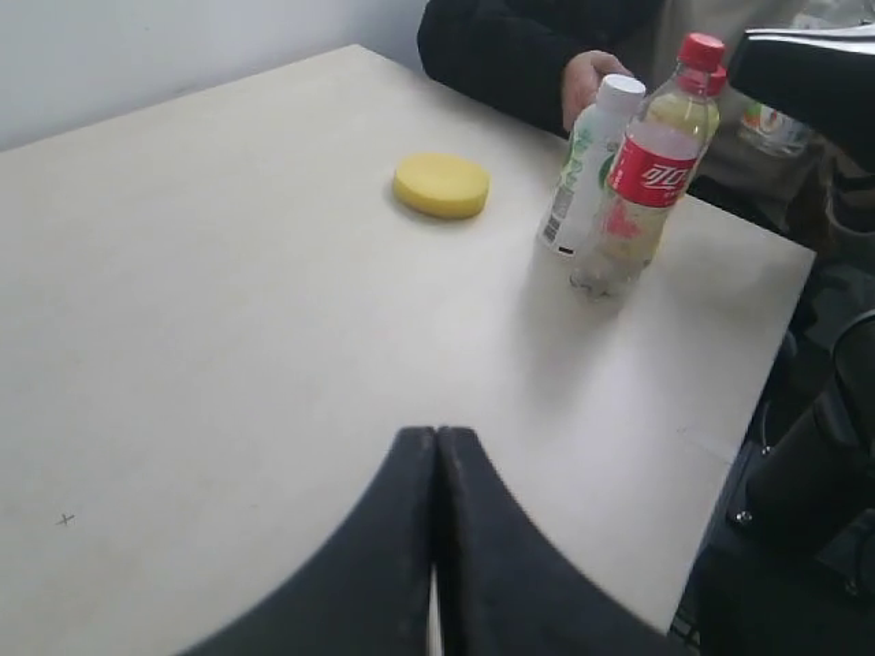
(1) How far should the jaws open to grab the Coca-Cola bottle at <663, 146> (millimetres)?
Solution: 63
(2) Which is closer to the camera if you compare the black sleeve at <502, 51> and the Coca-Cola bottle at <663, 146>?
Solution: Coca-Cola bottle
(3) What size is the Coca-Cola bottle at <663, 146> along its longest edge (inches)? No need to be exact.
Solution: 10
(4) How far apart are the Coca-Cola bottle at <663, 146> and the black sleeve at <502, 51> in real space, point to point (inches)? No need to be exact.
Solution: 16
